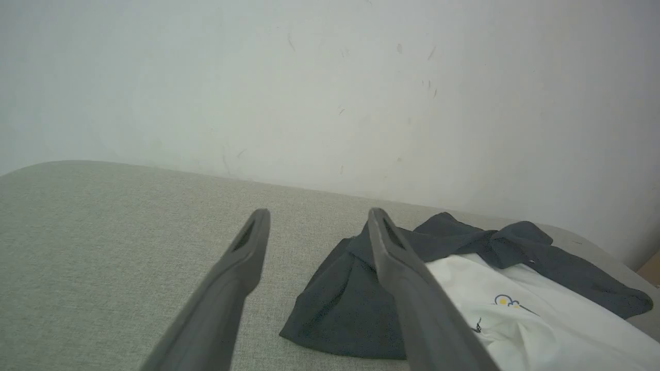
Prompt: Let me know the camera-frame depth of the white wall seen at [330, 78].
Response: 0.488 m

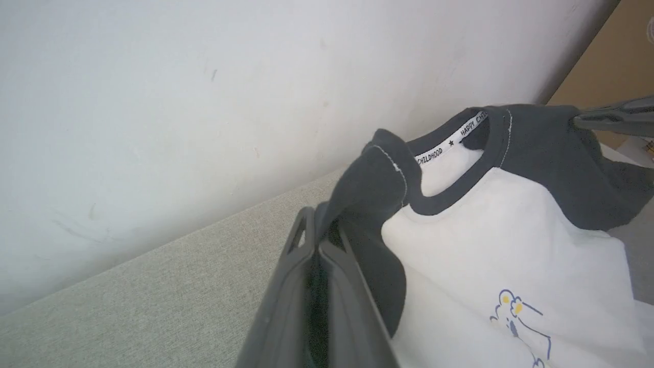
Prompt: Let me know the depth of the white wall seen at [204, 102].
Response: 0.295 m

